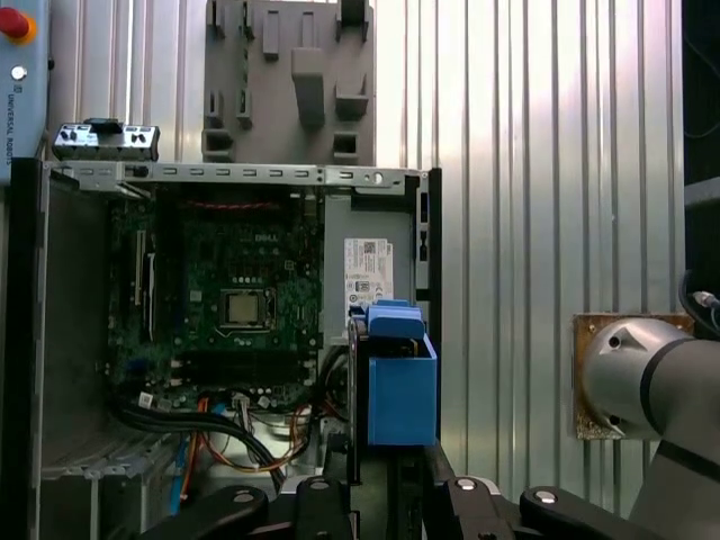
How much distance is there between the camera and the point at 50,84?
0.529 metres

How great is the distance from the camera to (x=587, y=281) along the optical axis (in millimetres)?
569

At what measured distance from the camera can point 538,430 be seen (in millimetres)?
560

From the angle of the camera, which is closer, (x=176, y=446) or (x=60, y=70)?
(x=176, y=446)

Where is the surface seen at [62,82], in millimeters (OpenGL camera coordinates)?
(-361, 233, -532)

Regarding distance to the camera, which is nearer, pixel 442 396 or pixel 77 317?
pixel 77 317

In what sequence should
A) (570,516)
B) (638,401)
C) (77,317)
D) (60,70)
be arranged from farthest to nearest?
(60,70), (638,401), (77,317), (570,516)

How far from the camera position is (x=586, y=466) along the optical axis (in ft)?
1.846

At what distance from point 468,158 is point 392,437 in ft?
1.624

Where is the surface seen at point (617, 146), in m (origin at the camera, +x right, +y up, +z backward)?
(0.336, 0.169, -0.577)

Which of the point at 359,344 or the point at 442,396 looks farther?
the point at 442,396

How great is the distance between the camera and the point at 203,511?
0.098 meters

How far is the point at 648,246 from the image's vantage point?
1.887 ft

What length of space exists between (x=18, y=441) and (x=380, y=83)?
52.5 cm

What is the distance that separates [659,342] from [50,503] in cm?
62.1

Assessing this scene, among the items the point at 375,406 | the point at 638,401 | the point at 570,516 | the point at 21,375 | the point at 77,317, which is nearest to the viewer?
the point at 570,516

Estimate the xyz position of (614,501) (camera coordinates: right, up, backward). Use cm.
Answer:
(32.6, -29.0, -56.4)

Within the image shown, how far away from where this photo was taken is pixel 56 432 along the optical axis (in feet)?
1.299

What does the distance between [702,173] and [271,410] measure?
161.3 centimetres

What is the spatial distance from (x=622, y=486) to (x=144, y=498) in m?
0.561

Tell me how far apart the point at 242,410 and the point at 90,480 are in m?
0.152

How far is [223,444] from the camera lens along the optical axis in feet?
1.738

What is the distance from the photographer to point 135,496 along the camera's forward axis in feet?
1.284
